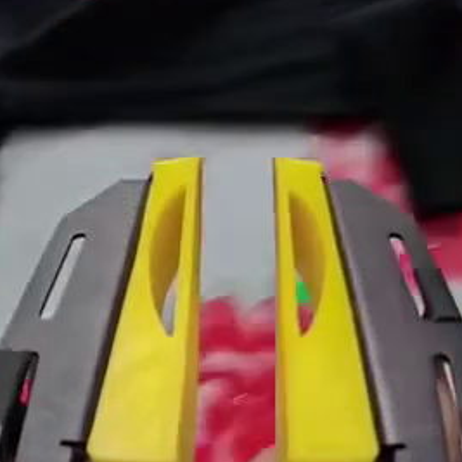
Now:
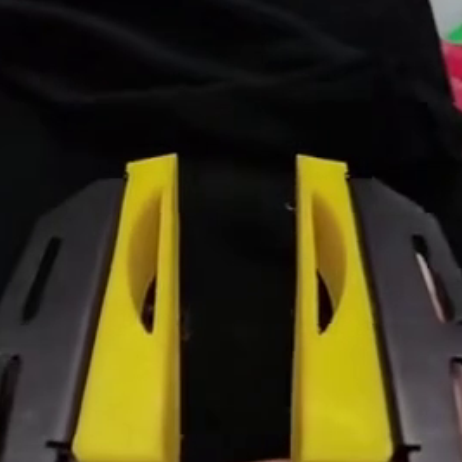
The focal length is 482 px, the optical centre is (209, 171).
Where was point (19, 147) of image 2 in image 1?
out of view
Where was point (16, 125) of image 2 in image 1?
out of view
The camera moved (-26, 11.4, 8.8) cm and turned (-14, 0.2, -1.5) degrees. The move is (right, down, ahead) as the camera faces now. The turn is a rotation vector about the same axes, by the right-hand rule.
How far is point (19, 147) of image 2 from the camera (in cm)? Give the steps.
Same point in image 1: out of view, so can't triangulate
Estimated depth ≈ 27.2 cm
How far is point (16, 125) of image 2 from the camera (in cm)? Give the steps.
Same point in image 1: out of view, so can't triangulate
Estimated depth ≈ 27.6 cm
